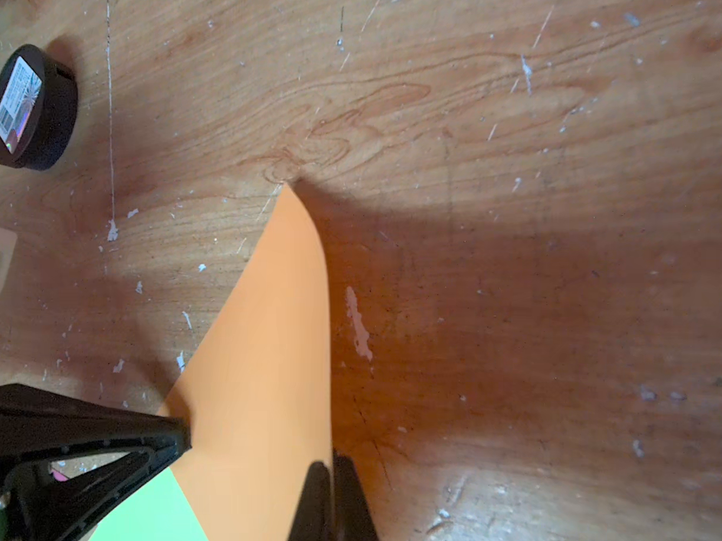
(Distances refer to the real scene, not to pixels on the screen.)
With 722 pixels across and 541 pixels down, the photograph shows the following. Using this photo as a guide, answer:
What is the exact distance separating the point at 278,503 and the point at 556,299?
133mm

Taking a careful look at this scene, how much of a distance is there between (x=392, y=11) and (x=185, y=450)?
208mm

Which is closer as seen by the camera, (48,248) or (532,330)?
(532,330)

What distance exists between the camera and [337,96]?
17.3cm

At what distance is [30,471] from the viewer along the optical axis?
0.154 meters

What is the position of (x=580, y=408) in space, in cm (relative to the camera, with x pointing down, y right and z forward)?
(3.8, 6.5, 12.6)

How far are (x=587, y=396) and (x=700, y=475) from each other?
1.15 inches

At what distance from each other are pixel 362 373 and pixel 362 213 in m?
0.059

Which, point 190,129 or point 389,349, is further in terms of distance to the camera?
point 190,129

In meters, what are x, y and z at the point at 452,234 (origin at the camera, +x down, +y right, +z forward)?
(-0.013, 0.032, 0.146)

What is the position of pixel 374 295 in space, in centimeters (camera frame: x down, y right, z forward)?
(0.9, 0.4, 15.7)

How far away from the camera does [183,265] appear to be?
0.205 meters

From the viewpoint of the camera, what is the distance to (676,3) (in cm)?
12.4

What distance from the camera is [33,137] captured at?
0.248 meters

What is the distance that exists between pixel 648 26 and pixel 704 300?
3.09 inches

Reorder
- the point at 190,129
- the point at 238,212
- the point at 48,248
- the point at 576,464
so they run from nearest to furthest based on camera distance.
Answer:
the point at 576,464, the point at 238,212, the point at 190,129, the point at 48,248

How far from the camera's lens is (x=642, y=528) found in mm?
118

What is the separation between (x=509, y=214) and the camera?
13.9cm

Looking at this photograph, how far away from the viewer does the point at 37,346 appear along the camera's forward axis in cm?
26.3

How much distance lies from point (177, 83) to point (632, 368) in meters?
0.245

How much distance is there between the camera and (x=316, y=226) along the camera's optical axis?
17.1 cm

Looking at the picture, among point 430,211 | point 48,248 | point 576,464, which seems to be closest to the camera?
point 576,464

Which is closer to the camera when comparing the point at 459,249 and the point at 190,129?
the point at 459,249
